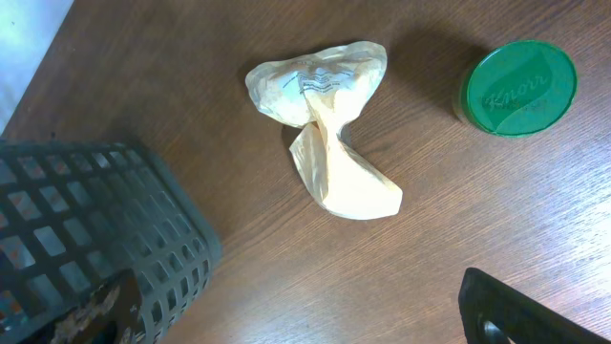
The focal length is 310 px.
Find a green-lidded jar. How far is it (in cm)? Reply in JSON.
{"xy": [518, 87], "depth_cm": 21.4}
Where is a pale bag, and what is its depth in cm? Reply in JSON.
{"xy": [310, 90], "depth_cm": 27.0}
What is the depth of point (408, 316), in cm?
36.3
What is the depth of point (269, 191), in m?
0.39
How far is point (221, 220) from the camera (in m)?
0.42
